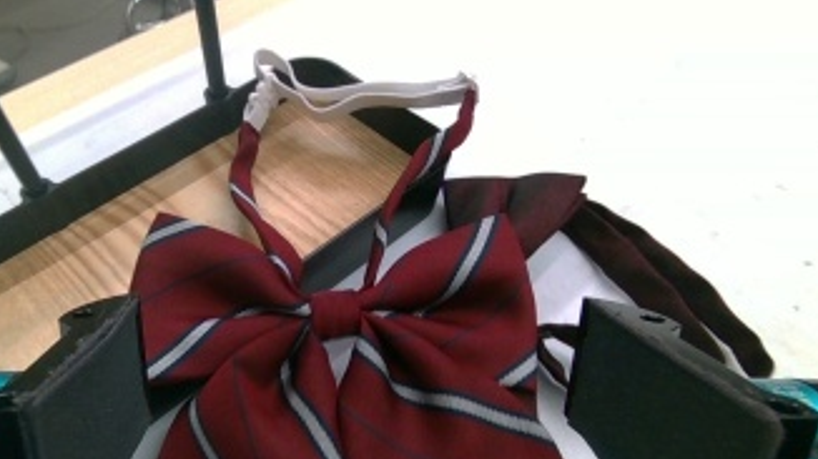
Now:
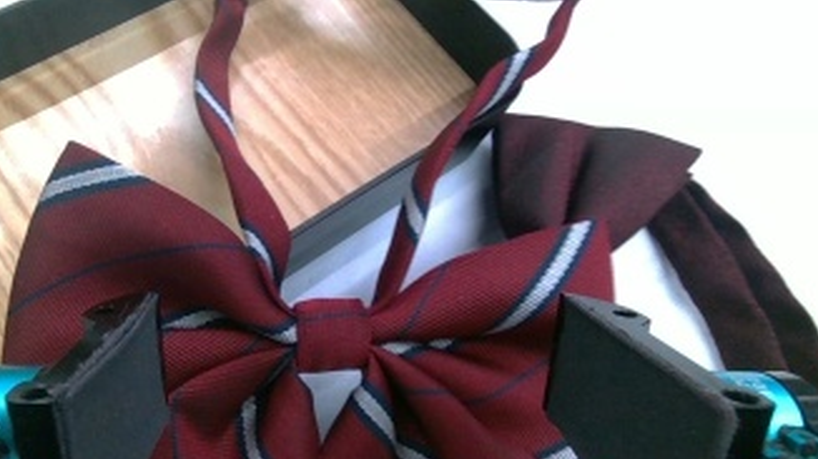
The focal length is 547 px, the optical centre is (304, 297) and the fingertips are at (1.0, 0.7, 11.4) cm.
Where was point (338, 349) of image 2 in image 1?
[340, 316]
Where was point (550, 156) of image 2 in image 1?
[482, 198]
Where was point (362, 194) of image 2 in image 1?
[347, 233]
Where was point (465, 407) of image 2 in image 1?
[437, 348]
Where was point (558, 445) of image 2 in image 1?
[508, 370]
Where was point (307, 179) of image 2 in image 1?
[313, 238]
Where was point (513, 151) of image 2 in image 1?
[456, 200]
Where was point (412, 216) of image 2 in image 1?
[380, 234]
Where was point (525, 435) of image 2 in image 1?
[485, 366]
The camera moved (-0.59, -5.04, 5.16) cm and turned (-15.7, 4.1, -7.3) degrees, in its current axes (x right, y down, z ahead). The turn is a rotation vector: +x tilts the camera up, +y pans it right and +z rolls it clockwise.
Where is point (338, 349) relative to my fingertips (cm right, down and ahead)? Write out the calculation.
In image 1: (340, 316)
Lens distortion: small
Without the rotation = (340, 316) rotated by (15.7, -4.1, 7.3) degrees = (308, 166)
Disparity in y = 166 - 349 = -183 px
Pixels from centre = 166 - 297 = -131 px
Depth = (focal length * move down - pixels from centre * move ahead) / disparity = (547 * (-5.04) - (-131) * 5.16) / (-183) = (-2756.88 - (-675.96)) / (-183) = -2080.92 / (-183) = 11.4 cm
Right of the camera = (x - centre x) * depth / focal length = (338 - 304) * 11.4 / 547 = 0.7 cm
Down from the camera = (y - centre y) * depth / focal length = (349 - 297) * 11.4 / 547 = 1.1 cm
Offset = (right, down, depth) - fingertips = (0.7, 1.1, 11.4) - (1.0, 0.7, 11.4) = (-0.3, 0.4, 0.0) cm
Between the fingers? yes
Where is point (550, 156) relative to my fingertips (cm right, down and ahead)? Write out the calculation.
In image 1: (482, 198)
Lens distortion: small
Without the rotation = (482, 198) rotated by (15.7, -4.1, 7.3) degrees = (475, 59)
Disparity in y = 59 - 156 = -97 px
Pixels from centre = 59 - 297 = -238 px
Depth = (focal length * move down - pixels from centre * move ahead) / disparity = (547 * (-5.04) - (-238) * 5.16) / (-97) = (-2756.88 - (-1228.08)) / (-97) = -1528.8 / (-97) = 15.8 cm
Right of the camera = (x - centre x) * depth / focal length = (550 - 304) * 15.8 / 547 = 7.1 cm
Down from the camera = (y - centre y) * depth / focal length = (156 - 297) * 15.8 / 547 = -4.1 cm
Offset = (right, down, depth) - fingertips = (7.1, -4.1, 15.8) - (1.0, 0.7, 11.4) = (6.1, -4.8, 4.4) cm
Between the fingers? no
